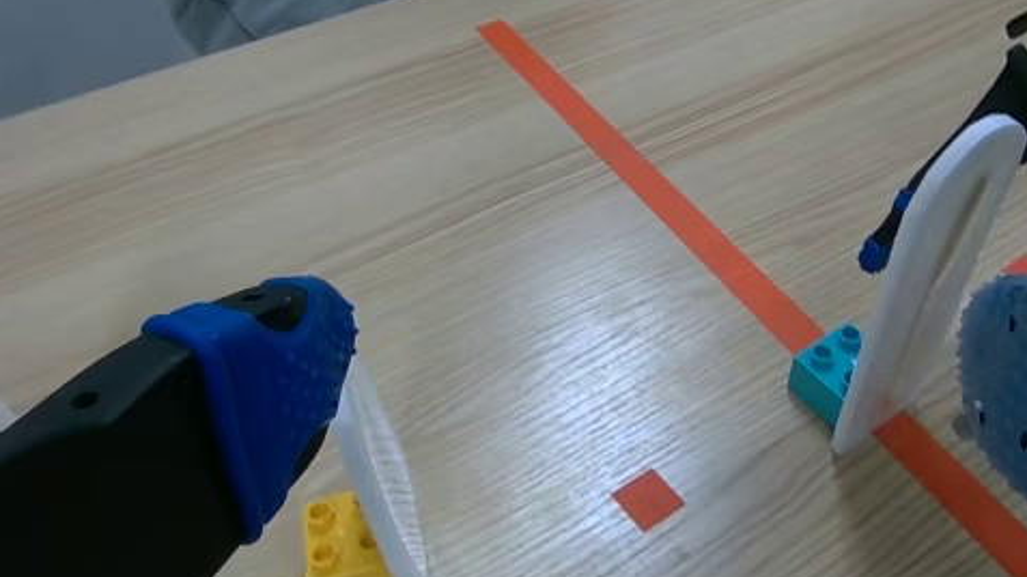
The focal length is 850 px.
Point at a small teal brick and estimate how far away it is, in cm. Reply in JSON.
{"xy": [832, 371], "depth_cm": 33.4}
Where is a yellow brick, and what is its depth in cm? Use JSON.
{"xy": [349, 550], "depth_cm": 28.8}
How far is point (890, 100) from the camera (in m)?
0.48
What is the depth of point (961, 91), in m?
0.49
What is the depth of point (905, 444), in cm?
33.4
